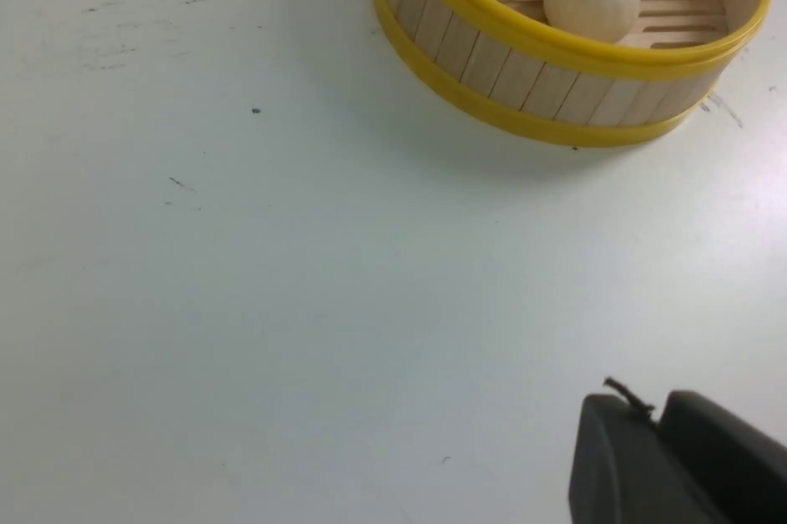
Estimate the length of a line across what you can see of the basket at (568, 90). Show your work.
Actual span: about 18.4 cm
Opposite edges: (395, 49), (740, 49)
Span in pixels = 740 - 395 = 345 px
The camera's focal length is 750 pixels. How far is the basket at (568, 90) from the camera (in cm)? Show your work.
Distance = focal length * actual span / span in pixels = 750 * 18.4 / 345 = 40.0 cm
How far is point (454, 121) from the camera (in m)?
0.417
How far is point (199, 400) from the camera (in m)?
0.305
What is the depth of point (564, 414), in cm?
33.2
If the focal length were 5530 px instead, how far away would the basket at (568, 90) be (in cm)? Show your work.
Distance = focal length * actual span / span in pixels = 5530 * 18.4 / 345 = 294.9 cm
